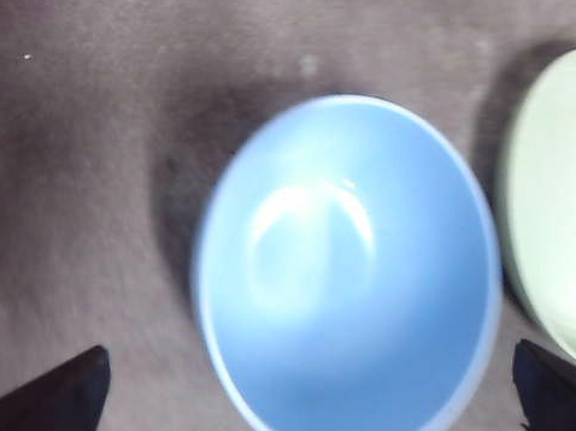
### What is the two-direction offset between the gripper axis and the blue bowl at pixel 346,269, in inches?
0.6 in right, 1.5 in down

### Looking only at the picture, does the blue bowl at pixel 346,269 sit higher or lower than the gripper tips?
higher

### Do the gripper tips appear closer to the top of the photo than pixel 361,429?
yes

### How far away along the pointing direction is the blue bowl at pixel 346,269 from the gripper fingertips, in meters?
0.129 m

